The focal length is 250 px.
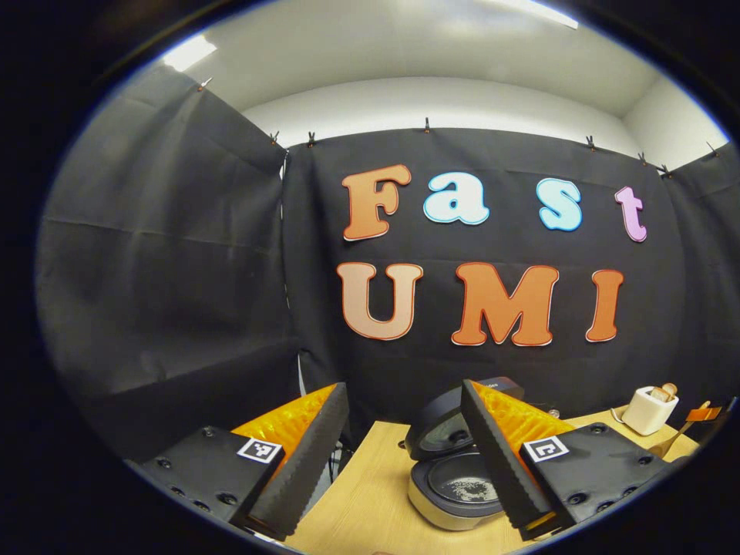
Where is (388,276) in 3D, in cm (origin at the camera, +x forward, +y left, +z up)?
(85.6, -6.3, 0.5)

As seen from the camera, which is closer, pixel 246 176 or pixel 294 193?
pixel 246 176

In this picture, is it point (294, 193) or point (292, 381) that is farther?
point (294, 193)

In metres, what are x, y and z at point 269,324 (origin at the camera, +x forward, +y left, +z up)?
(0.866, 0.385, -0.200)

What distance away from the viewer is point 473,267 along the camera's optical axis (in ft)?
2.42

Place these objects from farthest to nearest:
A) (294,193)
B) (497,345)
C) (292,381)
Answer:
(294,193) > (292,381) > (497,345)

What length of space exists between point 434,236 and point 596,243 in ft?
2.02

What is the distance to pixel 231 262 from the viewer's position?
73.0cm

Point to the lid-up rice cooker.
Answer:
(455, 478)

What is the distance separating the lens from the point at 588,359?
0.57 metres

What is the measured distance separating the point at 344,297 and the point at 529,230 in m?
0.72

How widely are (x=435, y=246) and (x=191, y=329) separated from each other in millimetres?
815

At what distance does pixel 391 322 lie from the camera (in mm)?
846

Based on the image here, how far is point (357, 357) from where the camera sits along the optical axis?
36.02 inches

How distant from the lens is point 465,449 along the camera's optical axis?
34.5 centimetres

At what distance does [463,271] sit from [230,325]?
77.5 centimetres

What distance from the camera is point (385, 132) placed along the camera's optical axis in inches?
35.85

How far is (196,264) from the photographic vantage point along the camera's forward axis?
23.32 inches
